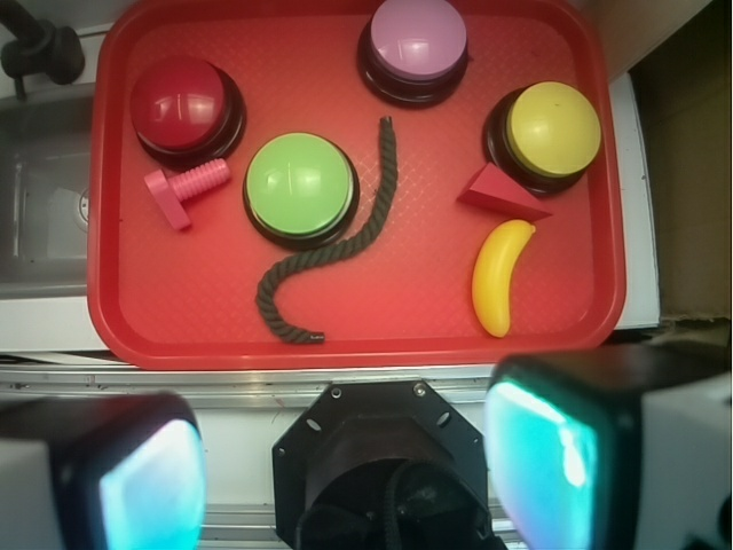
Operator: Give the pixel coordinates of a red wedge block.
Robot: 499,194
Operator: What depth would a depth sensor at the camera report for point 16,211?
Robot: 11.2 inches
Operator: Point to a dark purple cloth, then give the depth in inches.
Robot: Not found
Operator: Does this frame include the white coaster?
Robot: Nope
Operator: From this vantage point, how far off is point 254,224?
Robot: 10.9 inches
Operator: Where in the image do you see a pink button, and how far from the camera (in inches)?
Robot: 417,41, 10.3 inches
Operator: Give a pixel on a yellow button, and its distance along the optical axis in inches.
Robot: 551,130, 10.1 inches
